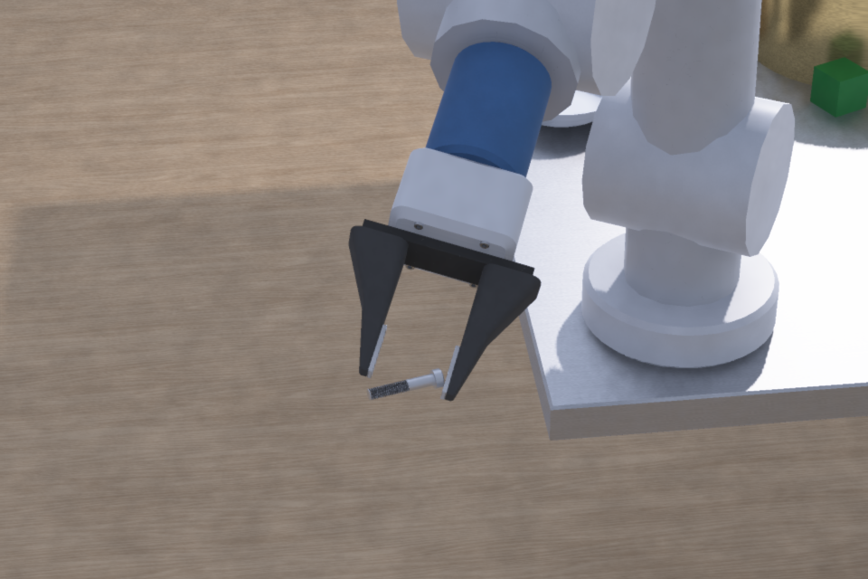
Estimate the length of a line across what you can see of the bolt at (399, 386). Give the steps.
Actual span ≈ 3.8 cm
Edge pixels: (367, 395), (443, 376)
Span in the image = sqrt((443 - 367)^2 + (395 - 376)^2) = 78 px
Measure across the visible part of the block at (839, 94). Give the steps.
Actual span ≈ 5.0 cm
Edge pixels: (839, 59), (839, 115)
Span in the image = 115 - 59 = 56 px
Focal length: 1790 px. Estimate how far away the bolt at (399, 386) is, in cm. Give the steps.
Depth = focal length * actual span / span in the image = 1790 * 3.8 / 78 = 87.2 cm
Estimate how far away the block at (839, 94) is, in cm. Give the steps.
Depth = focal length * actual span / span in the image = 1790 * 5.0 / 56 = 159.8 cm
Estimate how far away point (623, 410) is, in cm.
121.8
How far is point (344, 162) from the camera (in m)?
2.909
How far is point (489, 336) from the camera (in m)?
0.871
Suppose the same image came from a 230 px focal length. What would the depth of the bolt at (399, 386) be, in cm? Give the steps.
Depth = focal length * actual span / span in the image = 230 * 3.8 / 78 = 11.2 cm
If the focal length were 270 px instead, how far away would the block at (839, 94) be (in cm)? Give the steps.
Depth = focal length * actual span / span in the image = 270 * 5.0 / 56 = 24.1 cm
